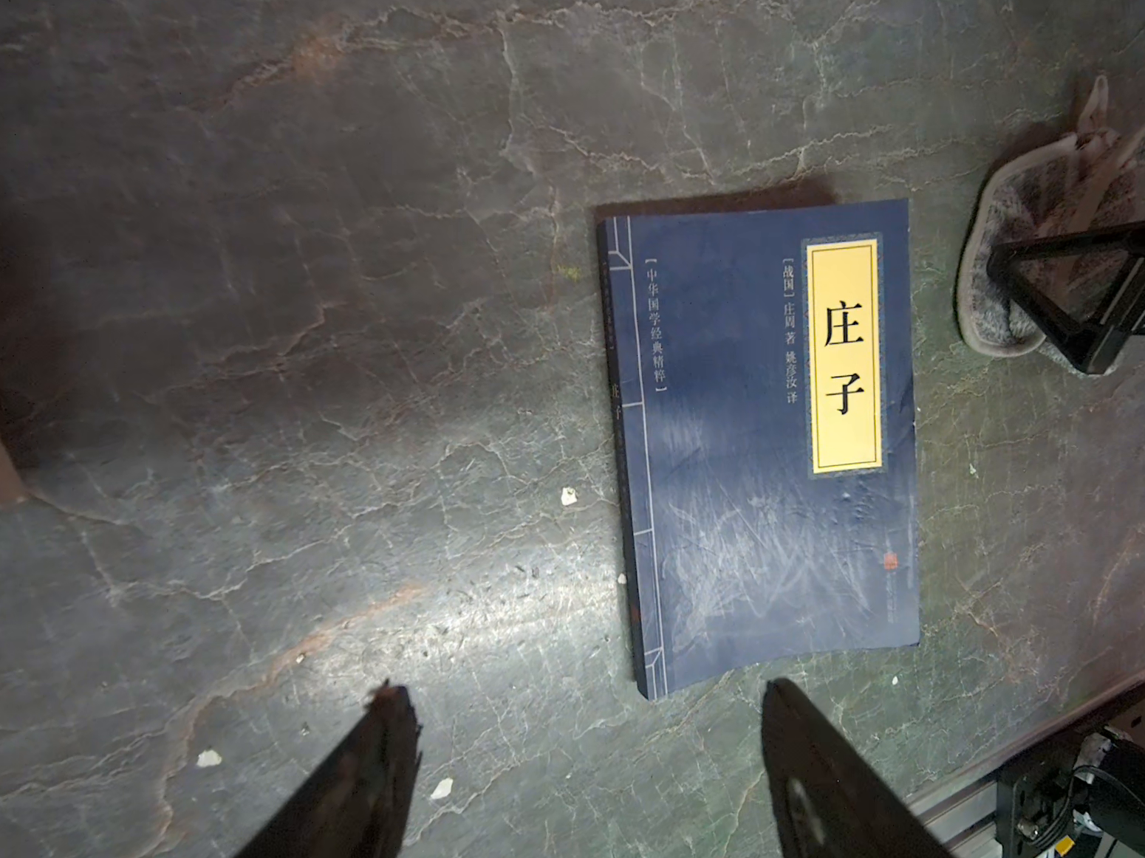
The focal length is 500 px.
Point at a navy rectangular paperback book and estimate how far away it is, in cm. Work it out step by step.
Location: (760, 304)
Edges: (752, 212), (776, 658)
Apparent size = √((776 - 752)² + (658 - 212)²) = 447 px
Actual size ≈ 18.8 cm
Distance from the camera = focal length × actual size / apparent size = 500 × 18.8 / 447 = 21.0 cm
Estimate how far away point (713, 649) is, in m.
0.223
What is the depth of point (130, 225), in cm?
14.2
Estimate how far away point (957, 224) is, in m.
0.275
